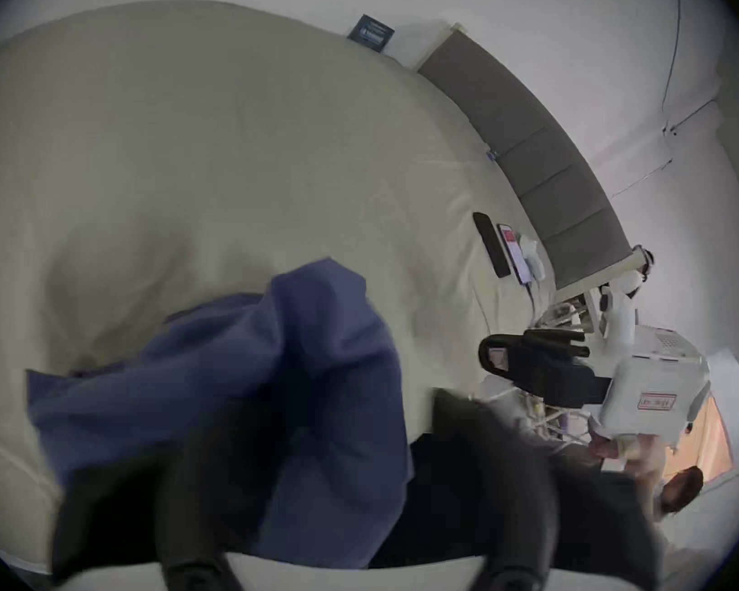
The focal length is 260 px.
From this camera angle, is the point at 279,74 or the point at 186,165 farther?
the point at 279,74

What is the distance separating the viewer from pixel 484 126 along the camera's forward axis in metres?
0.732

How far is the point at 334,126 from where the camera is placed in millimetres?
321

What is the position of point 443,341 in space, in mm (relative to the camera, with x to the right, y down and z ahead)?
(92, 57, 307)

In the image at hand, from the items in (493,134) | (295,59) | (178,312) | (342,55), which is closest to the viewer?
(178,312)

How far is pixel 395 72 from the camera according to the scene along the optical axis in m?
0.648

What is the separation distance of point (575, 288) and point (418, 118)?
691mm

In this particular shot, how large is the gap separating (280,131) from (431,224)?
25.1cm

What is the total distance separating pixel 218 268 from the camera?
174 millimetres

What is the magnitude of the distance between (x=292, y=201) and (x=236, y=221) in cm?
6.3

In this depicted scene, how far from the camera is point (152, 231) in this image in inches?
5.74

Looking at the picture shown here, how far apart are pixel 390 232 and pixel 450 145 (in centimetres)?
44.0

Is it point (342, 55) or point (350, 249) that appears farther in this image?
point (342, 55)

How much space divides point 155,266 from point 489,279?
19.12 inches

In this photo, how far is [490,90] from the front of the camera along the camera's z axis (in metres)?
0.674

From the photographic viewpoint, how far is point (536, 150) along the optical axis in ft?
2.085

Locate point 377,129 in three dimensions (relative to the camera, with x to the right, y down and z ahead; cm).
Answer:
(1.7, -29.1, 39.2)

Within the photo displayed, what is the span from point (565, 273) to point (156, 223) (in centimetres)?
93.2

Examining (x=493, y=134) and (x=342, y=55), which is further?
(x=493, y=134)

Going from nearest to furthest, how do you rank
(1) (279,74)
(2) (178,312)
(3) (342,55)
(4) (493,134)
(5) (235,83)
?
(2) (178,312), (5) (235,83), (1) (279,74), (3) (342,55), (4) (493,134)

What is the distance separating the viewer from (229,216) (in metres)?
0.191

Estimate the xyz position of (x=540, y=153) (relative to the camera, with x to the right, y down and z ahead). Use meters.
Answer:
(0.560, -0.447, 0.629)

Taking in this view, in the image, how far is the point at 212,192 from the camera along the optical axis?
18.5 centimetres
